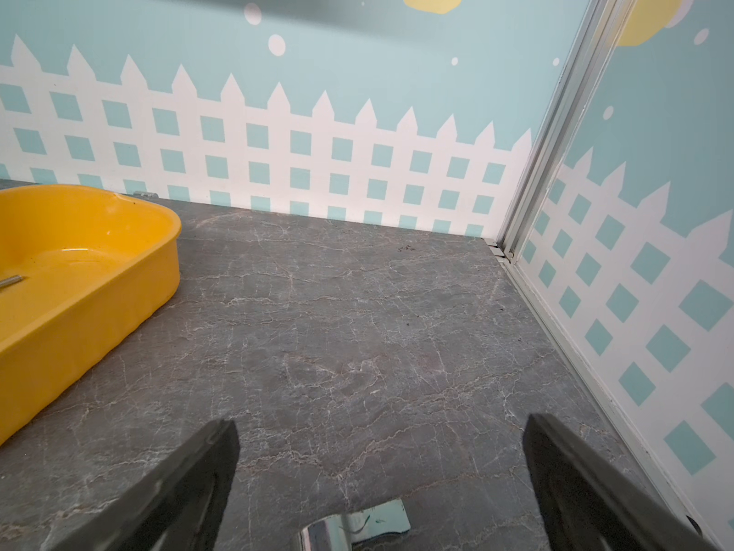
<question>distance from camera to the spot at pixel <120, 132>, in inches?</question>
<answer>17.2</answer>
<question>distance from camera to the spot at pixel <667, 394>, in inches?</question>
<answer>11.0</answer>
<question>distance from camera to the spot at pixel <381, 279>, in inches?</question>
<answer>14.6</answer>
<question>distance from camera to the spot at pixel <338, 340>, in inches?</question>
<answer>11.4</answer>
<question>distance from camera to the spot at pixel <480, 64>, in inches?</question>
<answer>15.8</answer>
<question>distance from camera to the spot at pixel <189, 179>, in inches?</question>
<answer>18.6</answer>
